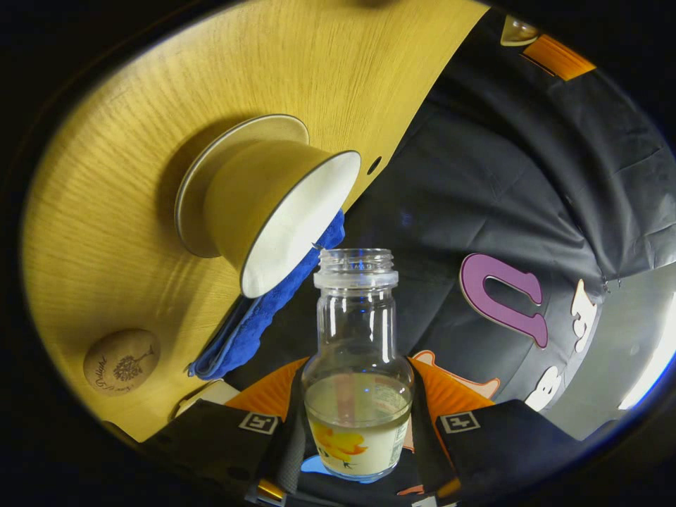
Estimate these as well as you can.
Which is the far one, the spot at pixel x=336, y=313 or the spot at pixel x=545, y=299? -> The spot at pixel x=545, y=299.
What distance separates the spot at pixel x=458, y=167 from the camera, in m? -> 0.489m.
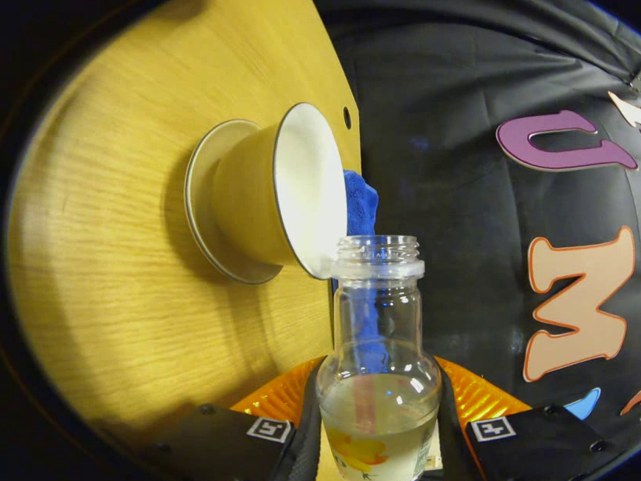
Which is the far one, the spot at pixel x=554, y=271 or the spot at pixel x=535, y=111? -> The spot at pixel x=535, y=111.
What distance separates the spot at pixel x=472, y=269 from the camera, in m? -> 0.421m.
